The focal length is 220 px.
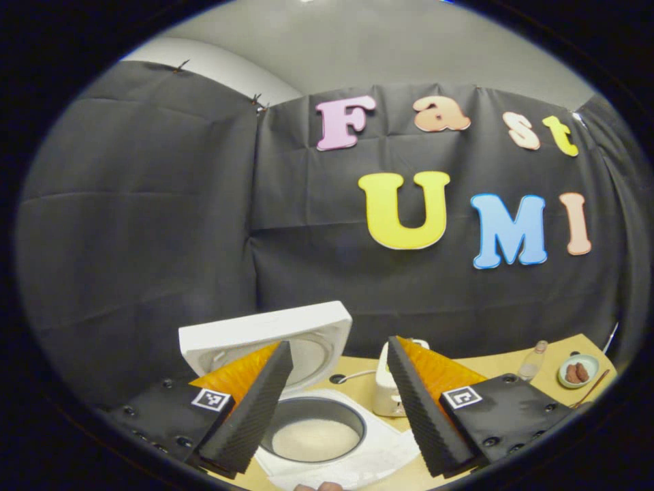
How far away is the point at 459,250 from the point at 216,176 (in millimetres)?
1057

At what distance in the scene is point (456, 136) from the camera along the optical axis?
0.687 metres

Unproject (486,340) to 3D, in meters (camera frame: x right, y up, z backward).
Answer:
(0.679, -0.462, -0.657)

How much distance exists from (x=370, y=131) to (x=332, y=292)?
815 mm

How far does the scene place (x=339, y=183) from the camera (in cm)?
86.6

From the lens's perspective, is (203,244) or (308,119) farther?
(308,119)

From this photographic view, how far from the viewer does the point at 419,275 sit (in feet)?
2.523

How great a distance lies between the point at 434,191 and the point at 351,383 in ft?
2.791

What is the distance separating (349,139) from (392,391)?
103.7 cm

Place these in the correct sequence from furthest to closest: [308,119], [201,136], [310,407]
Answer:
[308,119], [201,136], [310,407]

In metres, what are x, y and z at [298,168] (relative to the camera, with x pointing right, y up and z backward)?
(-0.131, 0.399, -0.927)

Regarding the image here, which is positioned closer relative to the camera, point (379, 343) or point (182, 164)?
point (182, 164)

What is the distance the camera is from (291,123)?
37.13 inches

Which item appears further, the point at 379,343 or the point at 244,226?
the point at 244,226

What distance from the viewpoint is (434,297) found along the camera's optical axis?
750 millimetres

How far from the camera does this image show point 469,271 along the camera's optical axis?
2.292ft

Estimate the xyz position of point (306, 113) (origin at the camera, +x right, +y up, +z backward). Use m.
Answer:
(-0.112, 0.765, -0.919)

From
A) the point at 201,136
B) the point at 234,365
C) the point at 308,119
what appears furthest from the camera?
the point at 308,119

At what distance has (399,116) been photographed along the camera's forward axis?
77.7 centimetres

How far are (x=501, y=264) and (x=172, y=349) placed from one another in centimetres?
131.4

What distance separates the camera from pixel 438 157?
73.0cm

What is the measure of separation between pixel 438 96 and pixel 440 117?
160 mm

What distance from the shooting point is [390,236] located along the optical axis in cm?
79.8
